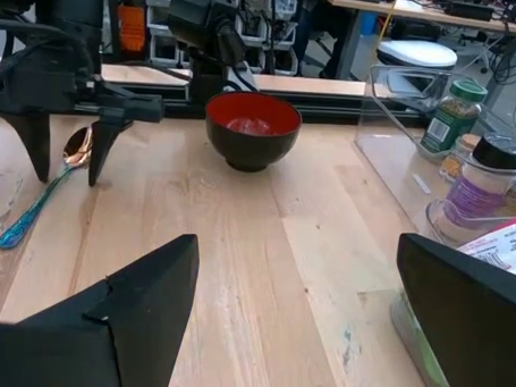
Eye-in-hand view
1. Teleop here, how wide is the red bowl so I can set the jaws? Use mm. Leave out the unit.
101
2. distance camera the spoon
Use mm. Leave out the unit.
418
3. What depth would a depth sensor at the camera report for the blue handle? Use mm. Leave out the unit.
312
